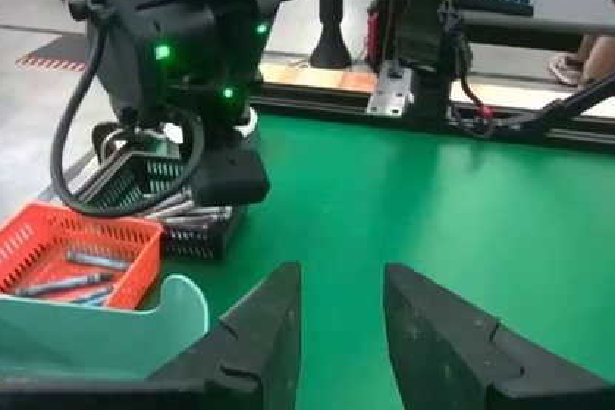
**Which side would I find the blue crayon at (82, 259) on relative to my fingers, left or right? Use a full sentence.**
From the hand's current position, the blue crayon at (82, 259) is to the left.

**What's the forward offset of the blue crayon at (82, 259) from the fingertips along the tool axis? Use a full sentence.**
Measured along the approach axis, the fingertips are short of the blue crayon at (82, 259) by 12.9 inches.

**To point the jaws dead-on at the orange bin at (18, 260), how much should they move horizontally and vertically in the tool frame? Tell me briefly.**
Shift 11.2 inches left and 6.1 inches down.

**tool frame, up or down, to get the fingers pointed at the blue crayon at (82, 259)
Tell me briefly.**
It's down in the gripper's frame.

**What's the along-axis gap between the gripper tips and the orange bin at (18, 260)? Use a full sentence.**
To be level with the orange bin at (18, 260), the gripper must still advance 12.2 inches.

